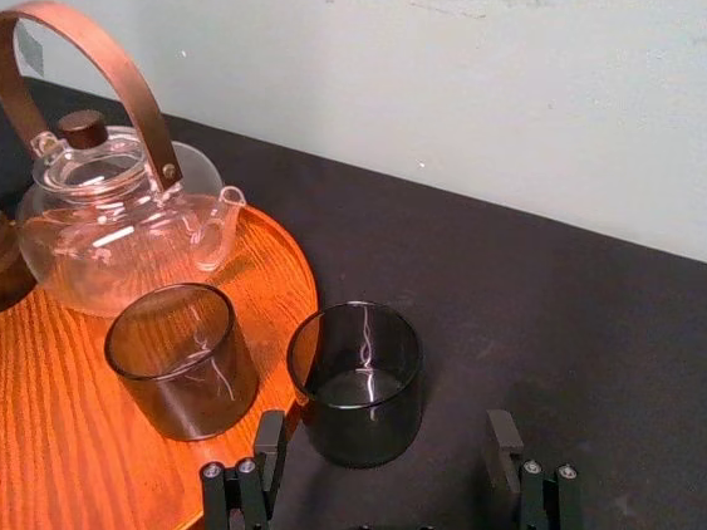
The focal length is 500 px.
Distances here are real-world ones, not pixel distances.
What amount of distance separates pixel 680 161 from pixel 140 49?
1.884 feet

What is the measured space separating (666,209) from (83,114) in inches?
15.70

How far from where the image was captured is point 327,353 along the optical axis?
0.277 metres

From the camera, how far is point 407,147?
0.447 metres

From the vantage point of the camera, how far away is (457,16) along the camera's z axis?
1.158ft

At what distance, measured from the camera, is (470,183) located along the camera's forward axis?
42.9 centimetres

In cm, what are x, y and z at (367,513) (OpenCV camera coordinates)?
(0.7, 12.0, 23.4)

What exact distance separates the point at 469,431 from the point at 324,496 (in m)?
0.082

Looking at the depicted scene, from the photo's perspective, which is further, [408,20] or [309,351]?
[408,20]

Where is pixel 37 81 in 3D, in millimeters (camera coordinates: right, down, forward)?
(-486, -283, 776)

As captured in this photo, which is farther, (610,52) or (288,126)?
(288,126)

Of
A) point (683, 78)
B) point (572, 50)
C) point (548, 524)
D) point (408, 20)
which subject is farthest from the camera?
point (408, 20)

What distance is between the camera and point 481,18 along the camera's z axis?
1.129ft

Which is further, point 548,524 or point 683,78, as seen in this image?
point 683,78

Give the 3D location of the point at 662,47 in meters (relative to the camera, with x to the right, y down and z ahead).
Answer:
(0.186, -0.131, 0.293)

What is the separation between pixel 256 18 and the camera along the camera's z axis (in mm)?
461

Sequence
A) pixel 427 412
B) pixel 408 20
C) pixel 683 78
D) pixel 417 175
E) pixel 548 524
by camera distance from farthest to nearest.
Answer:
pixel 417 175 > pixel 408 20 > pixel 683 78 > pixel 427 412 > pixel 548 524

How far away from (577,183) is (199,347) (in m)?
0.296

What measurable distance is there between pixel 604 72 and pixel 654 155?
6.6 centimetres

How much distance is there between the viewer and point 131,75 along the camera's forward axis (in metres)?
0.272

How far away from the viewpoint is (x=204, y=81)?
0.559 metres

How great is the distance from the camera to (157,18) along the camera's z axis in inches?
21.37

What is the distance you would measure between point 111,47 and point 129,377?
0.173 m
